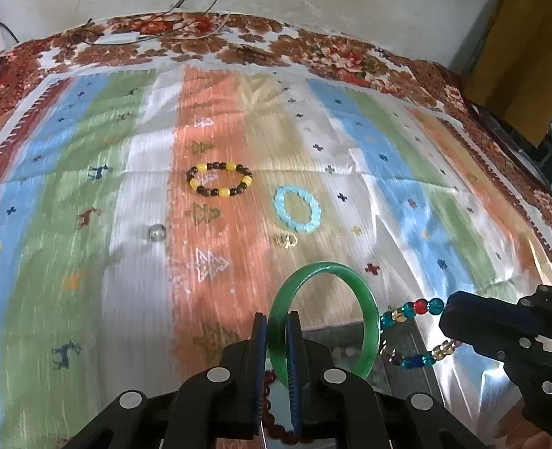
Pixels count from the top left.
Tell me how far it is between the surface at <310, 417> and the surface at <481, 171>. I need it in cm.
87cm
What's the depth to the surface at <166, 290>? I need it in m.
0.25m
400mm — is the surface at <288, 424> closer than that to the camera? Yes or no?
yes
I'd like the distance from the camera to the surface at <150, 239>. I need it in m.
0.28m
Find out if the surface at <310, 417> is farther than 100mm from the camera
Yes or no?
no
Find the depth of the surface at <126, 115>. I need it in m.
0.42m
